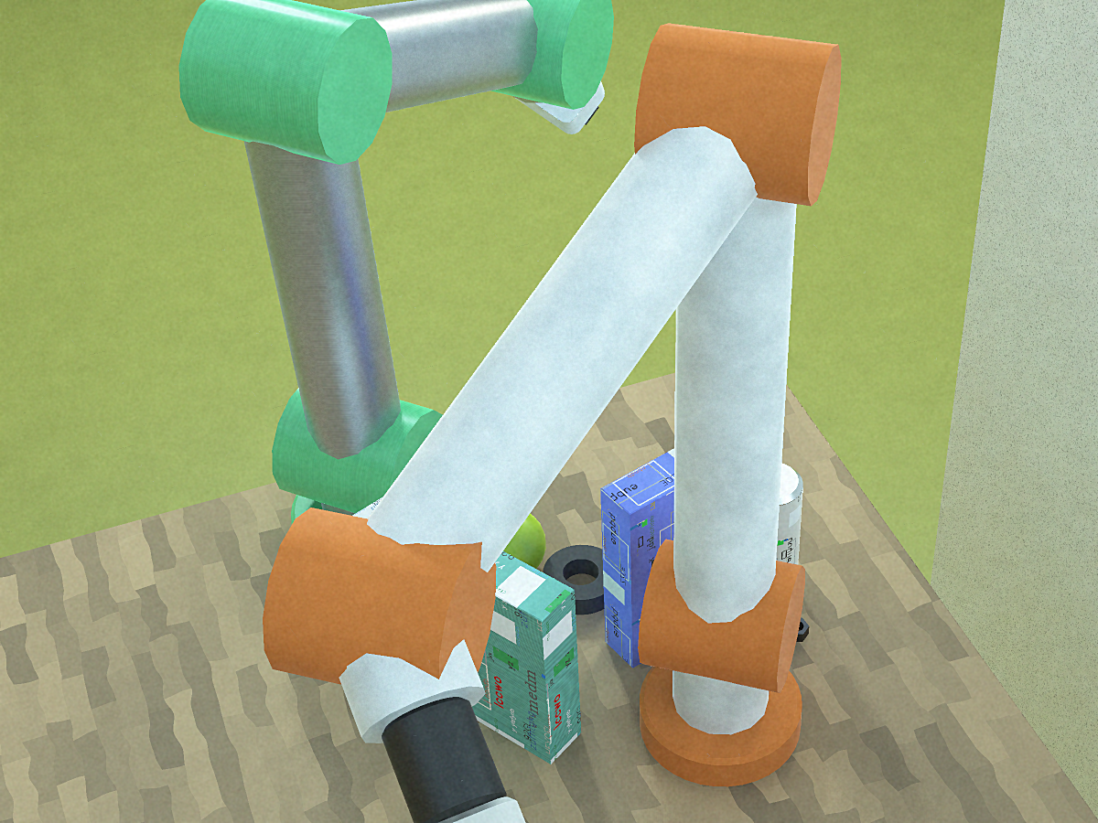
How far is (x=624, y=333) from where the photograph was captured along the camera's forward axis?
117.2 centimetres

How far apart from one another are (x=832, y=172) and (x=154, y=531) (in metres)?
2.091

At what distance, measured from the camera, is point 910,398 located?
123.88 inches

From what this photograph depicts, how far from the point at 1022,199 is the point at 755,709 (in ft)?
2.036

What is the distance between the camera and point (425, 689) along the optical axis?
3.639ft

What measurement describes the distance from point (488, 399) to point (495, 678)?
46.9cm

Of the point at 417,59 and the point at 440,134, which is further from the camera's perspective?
the point at 440,134

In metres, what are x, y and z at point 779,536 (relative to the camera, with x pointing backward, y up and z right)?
(-1.646, -0.105, 0.193)

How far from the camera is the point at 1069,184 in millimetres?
1795

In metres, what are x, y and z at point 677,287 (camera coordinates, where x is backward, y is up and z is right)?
(-1.190, 0.075, 0.078)

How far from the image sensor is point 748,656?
1.478 meters

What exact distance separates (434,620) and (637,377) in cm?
212.5

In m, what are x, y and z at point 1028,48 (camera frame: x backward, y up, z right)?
(-1.801, 0.334, 0.440)

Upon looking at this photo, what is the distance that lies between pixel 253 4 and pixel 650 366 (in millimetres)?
1859

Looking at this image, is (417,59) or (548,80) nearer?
(417,59)

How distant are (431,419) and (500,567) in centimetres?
23.0

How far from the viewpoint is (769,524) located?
1432 mm

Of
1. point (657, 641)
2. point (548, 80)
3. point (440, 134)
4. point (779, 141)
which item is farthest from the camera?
point (440, 134)

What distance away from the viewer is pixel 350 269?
5.064 ft

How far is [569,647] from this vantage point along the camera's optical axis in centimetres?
153.5

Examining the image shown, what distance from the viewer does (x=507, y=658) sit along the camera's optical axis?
1542 millimetres

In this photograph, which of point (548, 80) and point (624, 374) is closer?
point (624, 374)

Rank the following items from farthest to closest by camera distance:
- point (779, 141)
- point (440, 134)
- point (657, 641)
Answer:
point (440, 134) > point (657, 641) > point (779, 141)
